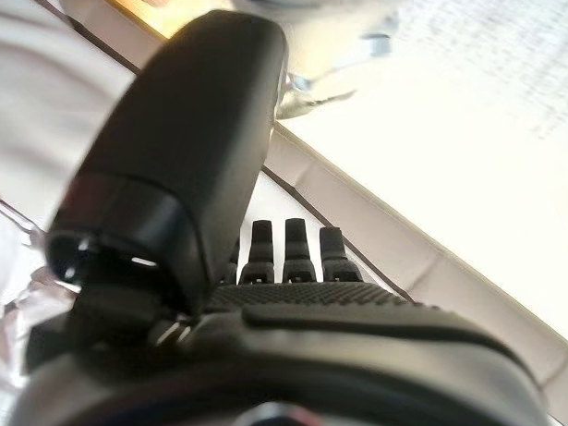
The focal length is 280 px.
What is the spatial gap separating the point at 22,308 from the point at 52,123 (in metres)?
0.252

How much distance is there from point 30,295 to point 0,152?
0.646 feet

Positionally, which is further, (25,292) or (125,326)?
(25,292)

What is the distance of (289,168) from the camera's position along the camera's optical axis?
0.490 metres

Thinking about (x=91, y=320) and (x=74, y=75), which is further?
(x=74, y=75)

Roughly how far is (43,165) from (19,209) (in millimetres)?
65

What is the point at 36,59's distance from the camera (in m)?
0.397

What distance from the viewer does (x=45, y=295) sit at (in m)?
0.320

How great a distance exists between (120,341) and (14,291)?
1.407 ft

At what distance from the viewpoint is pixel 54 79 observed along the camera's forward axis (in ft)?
1.301

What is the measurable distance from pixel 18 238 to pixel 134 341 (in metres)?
0.432

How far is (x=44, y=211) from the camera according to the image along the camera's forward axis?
343mm

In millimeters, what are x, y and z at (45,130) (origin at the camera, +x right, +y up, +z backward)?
(-335, 116, -365)

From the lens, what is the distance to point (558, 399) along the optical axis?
54.5 centimetres

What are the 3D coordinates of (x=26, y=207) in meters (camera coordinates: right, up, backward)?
(-0.341, 0.007, -0.341)

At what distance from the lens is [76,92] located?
403 millimetres

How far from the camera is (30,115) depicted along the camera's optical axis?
14.38 inches

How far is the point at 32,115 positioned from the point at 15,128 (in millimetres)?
29

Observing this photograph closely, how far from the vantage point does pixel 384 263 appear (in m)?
0.518

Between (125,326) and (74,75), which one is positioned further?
(74,75)

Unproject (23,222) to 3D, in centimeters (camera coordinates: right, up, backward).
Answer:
(-34.3, -1.2, -33.9)
